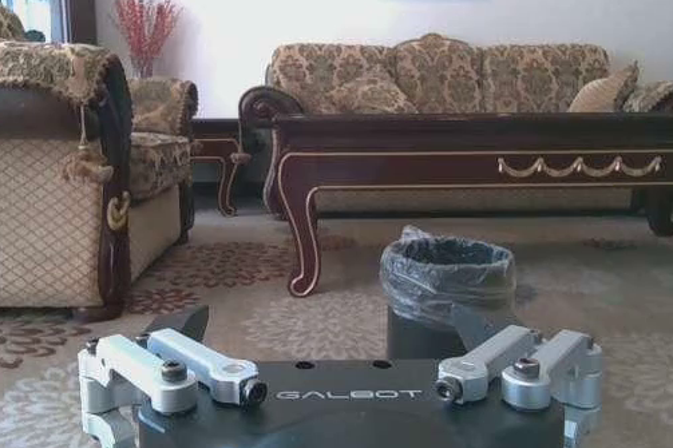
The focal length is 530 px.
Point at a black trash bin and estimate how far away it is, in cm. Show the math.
Position in the image: (431, 273)
Edges: (386, 292), (513, 292)
Size in the image = 513 - 386 = 127 px
Real size: about 21.0 cm
Distance = focal length * real size / size in the image = 530 * 21.0 / 127 = 87.6 cm
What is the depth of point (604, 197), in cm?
253.4
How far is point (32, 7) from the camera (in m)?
3.04
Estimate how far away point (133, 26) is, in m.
3.17
